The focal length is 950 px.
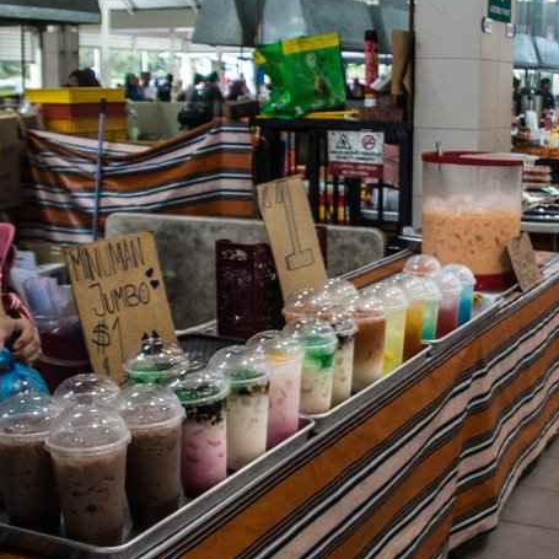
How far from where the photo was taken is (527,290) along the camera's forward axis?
3.56 metres

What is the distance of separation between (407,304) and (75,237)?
445 centimetres

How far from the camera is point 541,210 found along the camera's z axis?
4.81 m

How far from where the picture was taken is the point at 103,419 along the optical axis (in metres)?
1.45

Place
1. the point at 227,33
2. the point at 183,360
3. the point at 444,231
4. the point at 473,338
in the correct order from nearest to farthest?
the point at 183,360, the point at 473,338, the point at 444,231, the point at 227,33

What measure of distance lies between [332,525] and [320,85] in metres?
2.91

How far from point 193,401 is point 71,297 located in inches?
23.2

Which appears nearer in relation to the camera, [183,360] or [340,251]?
[183,360]

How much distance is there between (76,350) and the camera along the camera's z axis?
2015 mm

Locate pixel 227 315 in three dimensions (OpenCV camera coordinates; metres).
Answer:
(-0.14, 0.10, 2.65)

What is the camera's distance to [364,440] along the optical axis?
7.01 feet

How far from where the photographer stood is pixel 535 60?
711 inches

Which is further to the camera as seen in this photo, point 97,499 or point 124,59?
point 124,59

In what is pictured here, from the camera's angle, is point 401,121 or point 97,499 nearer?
point 97,499

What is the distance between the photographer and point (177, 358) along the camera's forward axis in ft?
6.01

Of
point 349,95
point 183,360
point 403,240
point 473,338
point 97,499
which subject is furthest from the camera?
point 349,95

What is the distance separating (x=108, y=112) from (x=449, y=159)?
182 inches

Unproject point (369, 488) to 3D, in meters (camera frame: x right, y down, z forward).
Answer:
(0.20, 0.48, 2.20)

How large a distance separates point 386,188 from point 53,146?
2.71 m

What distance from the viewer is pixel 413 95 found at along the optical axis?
15.9 feet

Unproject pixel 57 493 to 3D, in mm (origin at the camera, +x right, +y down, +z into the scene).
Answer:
(-346, 333, 1473)

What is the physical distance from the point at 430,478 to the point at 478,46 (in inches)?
108

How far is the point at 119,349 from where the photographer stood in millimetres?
2033
